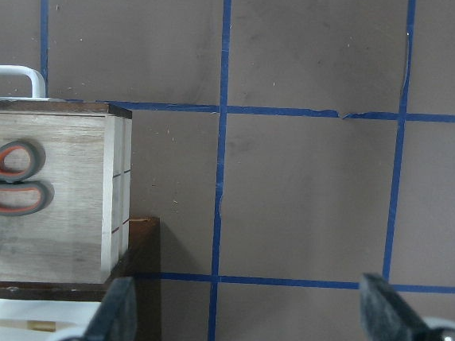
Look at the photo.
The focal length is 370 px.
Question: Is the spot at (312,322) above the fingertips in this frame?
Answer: no

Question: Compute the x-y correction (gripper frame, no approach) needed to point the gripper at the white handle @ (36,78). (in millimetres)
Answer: left: 187 millimetres, then up: 107 millimetres

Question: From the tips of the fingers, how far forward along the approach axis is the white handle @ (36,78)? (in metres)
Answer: 0.202 metres

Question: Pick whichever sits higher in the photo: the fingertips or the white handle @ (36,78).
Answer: the white handle @ (36,78)

